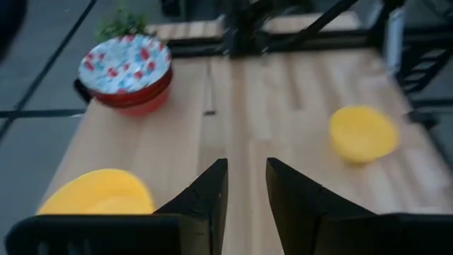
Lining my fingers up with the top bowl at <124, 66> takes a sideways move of 171 mm left.
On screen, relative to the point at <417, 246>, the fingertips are higher.
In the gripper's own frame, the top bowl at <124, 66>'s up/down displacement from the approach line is 27 mm up.
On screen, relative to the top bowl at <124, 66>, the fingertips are lower.
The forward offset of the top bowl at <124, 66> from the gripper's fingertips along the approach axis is 268 mm.
